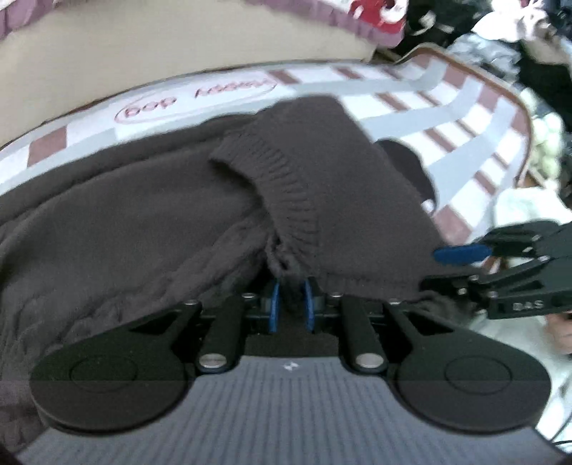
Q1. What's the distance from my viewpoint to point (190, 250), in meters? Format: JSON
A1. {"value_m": 0.175}

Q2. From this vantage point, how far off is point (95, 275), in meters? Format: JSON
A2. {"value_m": 0.141}

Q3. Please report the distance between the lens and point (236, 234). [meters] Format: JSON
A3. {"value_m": 0.183}

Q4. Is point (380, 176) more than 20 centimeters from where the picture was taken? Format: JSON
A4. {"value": true}

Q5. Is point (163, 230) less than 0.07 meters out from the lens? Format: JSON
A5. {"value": false}

